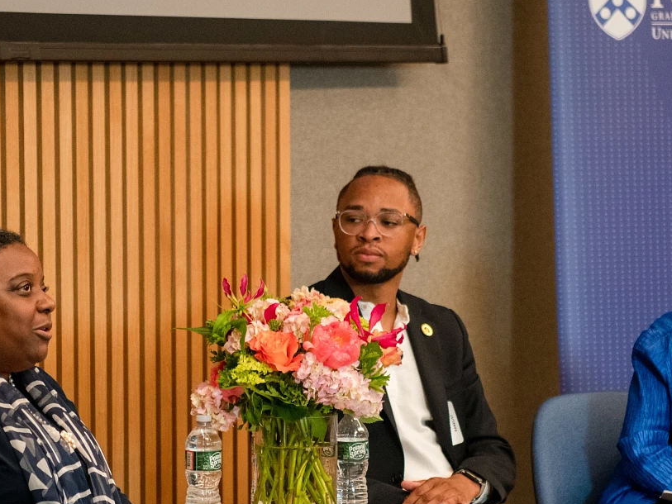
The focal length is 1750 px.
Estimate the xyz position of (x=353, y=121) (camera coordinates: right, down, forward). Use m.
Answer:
(0.05, -0.40, 5.46)

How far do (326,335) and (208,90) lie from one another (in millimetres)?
1497

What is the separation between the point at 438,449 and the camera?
4545 millimetres

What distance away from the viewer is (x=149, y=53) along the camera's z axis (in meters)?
4.70

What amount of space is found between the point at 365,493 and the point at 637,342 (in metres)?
1.08

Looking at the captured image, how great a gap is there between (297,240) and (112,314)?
809 mm

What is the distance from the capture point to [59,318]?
14.9 ft

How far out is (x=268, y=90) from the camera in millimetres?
5146

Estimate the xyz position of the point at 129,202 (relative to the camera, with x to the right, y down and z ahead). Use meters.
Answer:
(-0.56, -0.13, 4.76)

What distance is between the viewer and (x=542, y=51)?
6.13 metres

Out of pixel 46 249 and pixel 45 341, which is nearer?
pixel 45 341

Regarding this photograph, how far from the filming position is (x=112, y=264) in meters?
4.70

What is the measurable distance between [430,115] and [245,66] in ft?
2.89

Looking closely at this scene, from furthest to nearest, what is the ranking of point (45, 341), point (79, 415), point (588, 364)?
point (588, 364) > point (79, 415) > point (45, 341)

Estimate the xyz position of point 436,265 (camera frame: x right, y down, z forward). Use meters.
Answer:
(0.33, 0.05, 5.77)

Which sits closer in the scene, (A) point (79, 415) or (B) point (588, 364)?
(A) point (79, 415)

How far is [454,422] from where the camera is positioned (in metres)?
4.58

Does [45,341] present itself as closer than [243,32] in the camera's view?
Yes

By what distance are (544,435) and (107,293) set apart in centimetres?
124

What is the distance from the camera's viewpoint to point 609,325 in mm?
5787

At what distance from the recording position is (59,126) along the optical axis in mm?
4544

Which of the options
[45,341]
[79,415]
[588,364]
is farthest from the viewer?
[588,364]

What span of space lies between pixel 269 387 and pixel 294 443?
0.48ft
